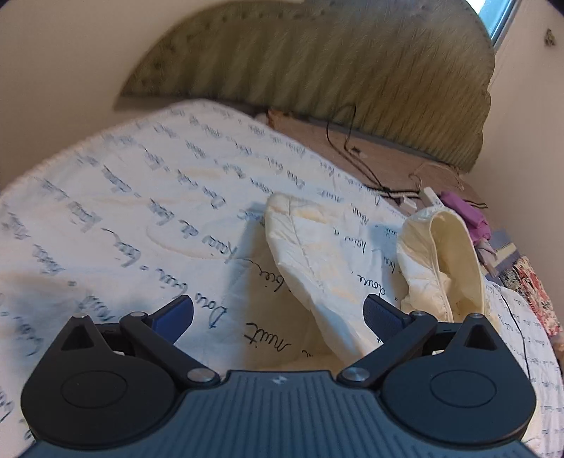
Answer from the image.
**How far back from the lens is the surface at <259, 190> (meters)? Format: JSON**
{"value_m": 0.359}

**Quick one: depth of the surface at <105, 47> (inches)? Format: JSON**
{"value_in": 15.6}

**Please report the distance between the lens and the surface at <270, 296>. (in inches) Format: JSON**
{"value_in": 10.1}

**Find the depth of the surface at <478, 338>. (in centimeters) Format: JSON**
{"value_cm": 7.0}

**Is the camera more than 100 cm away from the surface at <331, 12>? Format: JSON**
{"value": false}

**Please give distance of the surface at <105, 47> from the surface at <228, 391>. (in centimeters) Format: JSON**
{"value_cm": 70.8}

